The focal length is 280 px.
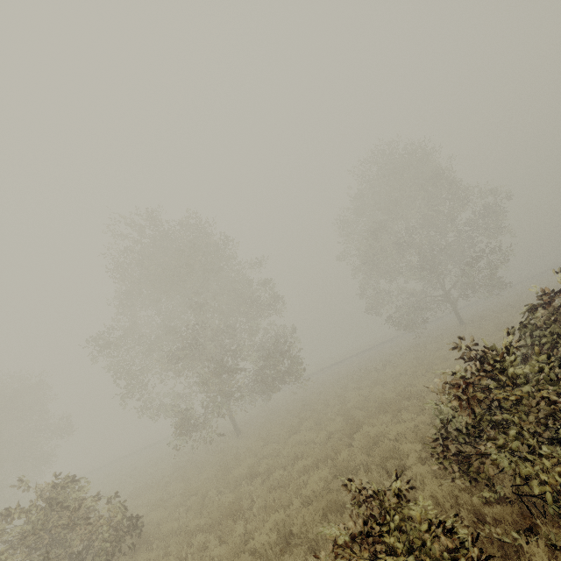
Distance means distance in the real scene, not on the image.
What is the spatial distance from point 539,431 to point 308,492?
5.80m

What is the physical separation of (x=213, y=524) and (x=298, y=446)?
4026 millimetres

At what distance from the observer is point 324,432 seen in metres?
11.9

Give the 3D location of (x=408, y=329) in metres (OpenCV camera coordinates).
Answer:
(12.56, 4.76, 27.44)

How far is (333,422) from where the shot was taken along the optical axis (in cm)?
1407

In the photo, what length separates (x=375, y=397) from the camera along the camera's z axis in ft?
48.9

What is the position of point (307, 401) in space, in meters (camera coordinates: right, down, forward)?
(2.14, 9.65, 22.47)

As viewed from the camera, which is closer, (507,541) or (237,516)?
(507,541)

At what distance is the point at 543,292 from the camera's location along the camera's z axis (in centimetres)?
612

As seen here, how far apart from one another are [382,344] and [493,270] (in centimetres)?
2022

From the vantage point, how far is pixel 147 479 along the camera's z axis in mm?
19359

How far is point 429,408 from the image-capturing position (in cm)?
974

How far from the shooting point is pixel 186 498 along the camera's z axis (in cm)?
1201

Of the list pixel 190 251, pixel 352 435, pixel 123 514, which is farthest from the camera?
pixel 190 251

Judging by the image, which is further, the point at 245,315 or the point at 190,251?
the point at 245,315

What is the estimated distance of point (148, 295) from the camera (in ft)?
68.2

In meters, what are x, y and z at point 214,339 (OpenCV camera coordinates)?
(-4.62, 4.13, 19.58)

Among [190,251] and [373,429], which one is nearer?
[373,429]

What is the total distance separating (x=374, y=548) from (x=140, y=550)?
30.1 feet

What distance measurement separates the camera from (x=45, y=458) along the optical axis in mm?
25750

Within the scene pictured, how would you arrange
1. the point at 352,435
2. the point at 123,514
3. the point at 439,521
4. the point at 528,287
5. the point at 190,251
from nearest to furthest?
1. the point at 439,521
2. the point at 123,514
3. the point at 352,435
4. the point at 190,251
5. the point at 528,287

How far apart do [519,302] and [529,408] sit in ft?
95.1
